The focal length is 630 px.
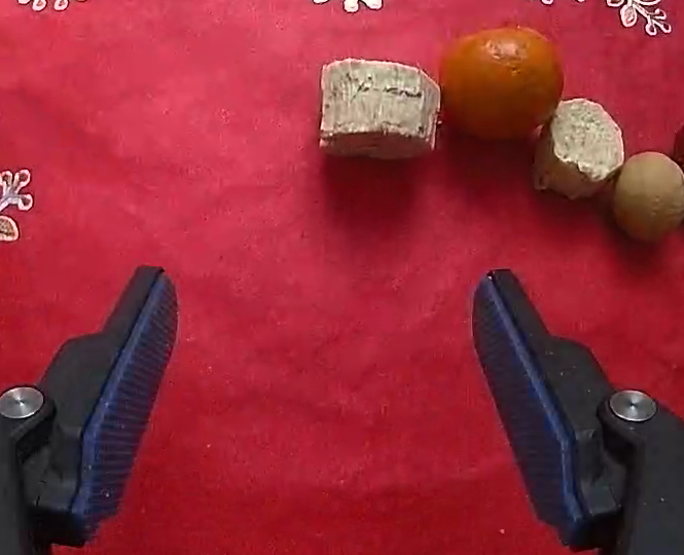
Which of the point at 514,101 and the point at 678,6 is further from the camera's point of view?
the point at 678,6

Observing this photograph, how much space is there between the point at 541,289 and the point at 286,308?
2.74 inches

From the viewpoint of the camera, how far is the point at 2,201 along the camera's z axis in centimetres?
15.5

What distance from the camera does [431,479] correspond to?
0.519 feet

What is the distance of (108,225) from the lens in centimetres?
15.9

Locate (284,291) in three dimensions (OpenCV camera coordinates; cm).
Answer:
(-1.5, 0.4, 16.2)

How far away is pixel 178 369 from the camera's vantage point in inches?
6.11

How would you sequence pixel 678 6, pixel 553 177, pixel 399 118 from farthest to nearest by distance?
pixel 678 6 → pixel 553 177 → pixel 399 118

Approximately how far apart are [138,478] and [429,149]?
4.38 inches

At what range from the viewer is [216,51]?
17.0 cm

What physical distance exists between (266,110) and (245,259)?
4.2cm

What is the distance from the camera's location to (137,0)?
0.556 feet

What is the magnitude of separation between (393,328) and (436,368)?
0.61 inches

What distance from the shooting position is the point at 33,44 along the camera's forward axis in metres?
0.163

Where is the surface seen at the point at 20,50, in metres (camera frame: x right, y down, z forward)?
(-0.097, -0.063, 0.162)

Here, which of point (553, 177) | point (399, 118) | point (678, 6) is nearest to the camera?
point (399, 118)

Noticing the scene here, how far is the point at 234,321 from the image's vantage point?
6.27 inches

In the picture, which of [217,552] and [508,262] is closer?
[217,552]

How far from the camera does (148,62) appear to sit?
0.167 meters

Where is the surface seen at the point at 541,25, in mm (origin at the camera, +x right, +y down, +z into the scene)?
(66, -79, 185)

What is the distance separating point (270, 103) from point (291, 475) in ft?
0.327

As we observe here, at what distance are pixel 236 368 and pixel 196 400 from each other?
1.3 centimetres
